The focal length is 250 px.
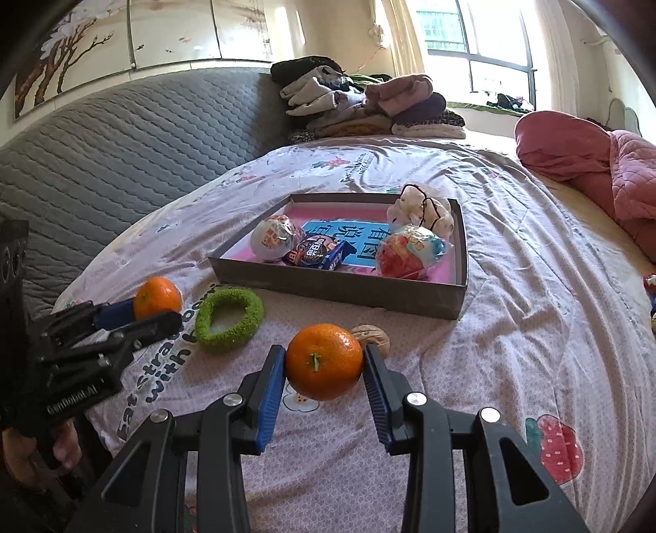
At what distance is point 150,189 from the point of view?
665 millimetres

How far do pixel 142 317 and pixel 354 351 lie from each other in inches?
5.69

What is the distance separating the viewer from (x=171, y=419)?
64 millimetres

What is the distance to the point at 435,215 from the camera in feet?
0.90

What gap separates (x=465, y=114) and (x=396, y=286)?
2863 mm

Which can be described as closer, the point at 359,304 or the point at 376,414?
the point at 376,414

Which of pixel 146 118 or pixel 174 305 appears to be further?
pixel 146 118

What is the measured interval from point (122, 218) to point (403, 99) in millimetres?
1283

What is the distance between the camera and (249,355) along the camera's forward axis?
0.690 feet

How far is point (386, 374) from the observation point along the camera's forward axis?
9.3 cm

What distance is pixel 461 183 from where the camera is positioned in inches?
18.07

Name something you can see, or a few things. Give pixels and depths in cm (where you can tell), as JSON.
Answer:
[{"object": "green fuzzy ring", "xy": [228, 318]}, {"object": "tray", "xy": [336, 283], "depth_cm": 23.6}, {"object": "grey padded headboard", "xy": [123, 156]}]

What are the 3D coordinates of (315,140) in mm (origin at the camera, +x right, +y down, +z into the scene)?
(-59, -832, 1253)

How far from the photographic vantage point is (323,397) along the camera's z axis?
0.356ft

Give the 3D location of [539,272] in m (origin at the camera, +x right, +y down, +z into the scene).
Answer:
(0.245, -0.016, 0.211)

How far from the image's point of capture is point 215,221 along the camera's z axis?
485mm

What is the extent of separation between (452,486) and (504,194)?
54.0 cm
